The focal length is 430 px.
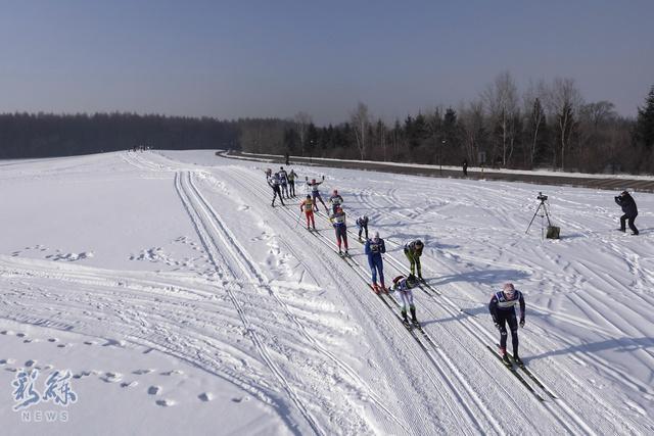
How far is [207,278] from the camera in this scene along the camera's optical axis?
44.6 ft

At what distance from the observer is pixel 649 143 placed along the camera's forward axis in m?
45.3

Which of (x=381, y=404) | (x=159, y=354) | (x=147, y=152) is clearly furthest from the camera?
(x=147, y=152)

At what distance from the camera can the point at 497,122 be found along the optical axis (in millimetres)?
57000

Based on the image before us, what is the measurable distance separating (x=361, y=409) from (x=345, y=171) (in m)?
37.2

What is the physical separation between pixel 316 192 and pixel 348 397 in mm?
14036

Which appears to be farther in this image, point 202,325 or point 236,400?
point 202,325

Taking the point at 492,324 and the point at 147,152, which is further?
the point at 147,152

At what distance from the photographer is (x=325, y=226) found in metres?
19.2

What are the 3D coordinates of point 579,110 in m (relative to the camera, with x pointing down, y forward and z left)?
(-13.88, 55.06, -32.71)

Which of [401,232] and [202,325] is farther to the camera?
[401,232]

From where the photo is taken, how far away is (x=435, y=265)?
13.9 m

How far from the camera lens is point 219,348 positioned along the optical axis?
30.7 feet

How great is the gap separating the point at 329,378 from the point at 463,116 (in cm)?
7148

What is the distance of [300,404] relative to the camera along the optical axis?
24.1 feet

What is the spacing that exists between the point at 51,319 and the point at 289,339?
6508mm

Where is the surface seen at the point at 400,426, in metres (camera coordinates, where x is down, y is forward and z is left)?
(3.28, 6.70, -1.15)

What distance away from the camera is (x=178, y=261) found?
1534 cm

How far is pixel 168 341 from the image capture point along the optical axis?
971 cm

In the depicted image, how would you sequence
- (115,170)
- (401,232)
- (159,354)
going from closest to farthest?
(159,354) → (401,232) → (115,170)

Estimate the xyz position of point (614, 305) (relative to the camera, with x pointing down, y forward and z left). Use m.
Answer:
(2.29, 11.09, -7.50)

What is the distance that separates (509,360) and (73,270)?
1454 centimetres

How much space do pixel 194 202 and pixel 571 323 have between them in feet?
70.6
